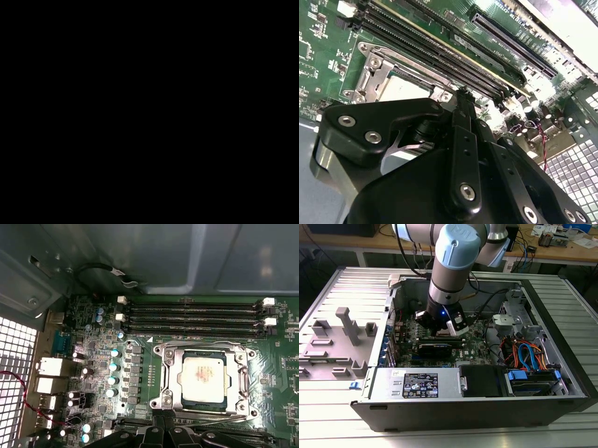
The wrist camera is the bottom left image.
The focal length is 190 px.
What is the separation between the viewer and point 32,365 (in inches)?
6.88

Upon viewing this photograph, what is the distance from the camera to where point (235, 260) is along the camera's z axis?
146 mm

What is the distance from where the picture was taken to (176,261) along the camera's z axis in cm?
15.8

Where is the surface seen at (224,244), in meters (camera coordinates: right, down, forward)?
(0.053, -0.067, 0.130)

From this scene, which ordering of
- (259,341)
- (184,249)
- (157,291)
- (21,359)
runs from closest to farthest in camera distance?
(184,249)
(21,359)
(259,341)
(157,291)

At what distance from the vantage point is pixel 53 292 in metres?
0.16

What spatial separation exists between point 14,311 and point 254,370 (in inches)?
8.77

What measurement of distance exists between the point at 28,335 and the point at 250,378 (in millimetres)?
215

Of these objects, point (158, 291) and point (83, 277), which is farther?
point (158, 291)

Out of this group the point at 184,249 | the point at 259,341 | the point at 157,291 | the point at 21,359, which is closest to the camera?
the point at 184,249

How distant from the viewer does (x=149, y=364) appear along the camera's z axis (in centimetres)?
19.5

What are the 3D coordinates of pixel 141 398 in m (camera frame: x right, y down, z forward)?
(-0.008, 0.061, 0.189)

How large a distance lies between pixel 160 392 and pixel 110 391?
0.05 metres

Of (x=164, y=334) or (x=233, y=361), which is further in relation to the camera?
(x=164, y=334)

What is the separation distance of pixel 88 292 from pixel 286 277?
0.655 feet

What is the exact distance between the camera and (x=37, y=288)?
0.15m

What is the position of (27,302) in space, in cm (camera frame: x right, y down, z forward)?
(-10.1, -2.9, 15.0)

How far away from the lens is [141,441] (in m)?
0.10

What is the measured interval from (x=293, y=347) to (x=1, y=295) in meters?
0.26

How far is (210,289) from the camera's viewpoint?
0.19 meters

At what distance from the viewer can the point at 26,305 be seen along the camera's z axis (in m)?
0.15

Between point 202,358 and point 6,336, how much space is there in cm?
17.3
